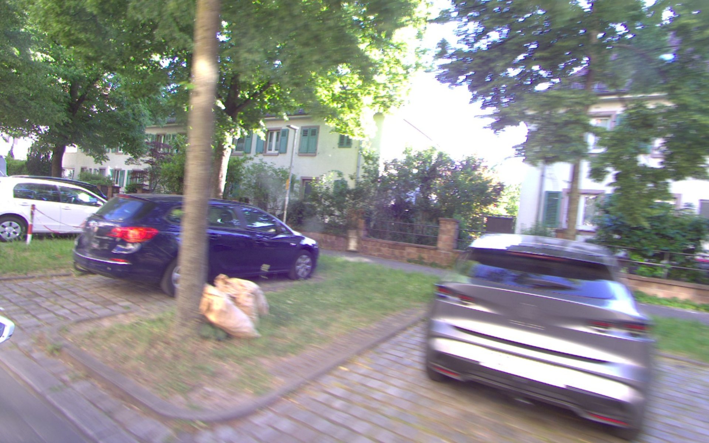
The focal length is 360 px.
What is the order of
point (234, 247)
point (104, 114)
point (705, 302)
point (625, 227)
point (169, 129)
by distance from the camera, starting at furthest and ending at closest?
1. point (169, 129)
2. point (104, 114)
3. point (625, 227)
4. point (705, 302)
5. point (234, 247)

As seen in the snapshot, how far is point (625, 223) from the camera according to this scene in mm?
9789

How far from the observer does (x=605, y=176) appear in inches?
320

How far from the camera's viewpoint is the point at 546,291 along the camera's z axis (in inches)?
108

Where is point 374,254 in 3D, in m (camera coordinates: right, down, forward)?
(0.68, 0.80, 13.11)

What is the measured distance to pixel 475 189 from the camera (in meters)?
15.2

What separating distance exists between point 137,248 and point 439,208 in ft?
41.6

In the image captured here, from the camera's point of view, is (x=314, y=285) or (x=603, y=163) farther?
(x=603, y=163)

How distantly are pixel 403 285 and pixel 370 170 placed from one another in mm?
8513

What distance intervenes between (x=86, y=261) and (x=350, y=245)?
9.06 m

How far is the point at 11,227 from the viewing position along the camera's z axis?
838cm

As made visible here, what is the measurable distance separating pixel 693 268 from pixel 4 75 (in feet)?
66.1

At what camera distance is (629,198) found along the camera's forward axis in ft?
25.6

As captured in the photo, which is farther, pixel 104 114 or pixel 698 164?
pixel 104 114

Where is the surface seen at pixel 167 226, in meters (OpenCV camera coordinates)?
(-2.74, -0.06, 5.28)

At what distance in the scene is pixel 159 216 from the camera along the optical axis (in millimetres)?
5231

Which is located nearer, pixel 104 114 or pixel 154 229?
pixel 154 229

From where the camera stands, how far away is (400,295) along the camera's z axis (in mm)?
6897

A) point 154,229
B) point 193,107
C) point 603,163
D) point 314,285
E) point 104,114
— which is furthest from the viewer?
point 104,114

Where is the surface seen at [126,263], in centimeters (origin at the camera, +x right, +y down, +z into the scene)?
(-306, 41, 486)

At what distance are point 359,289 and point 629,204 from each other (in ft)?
20.2

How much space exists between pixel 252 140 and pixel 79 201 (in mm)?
13498

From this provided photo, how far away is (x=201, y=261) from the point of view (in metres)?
3.46
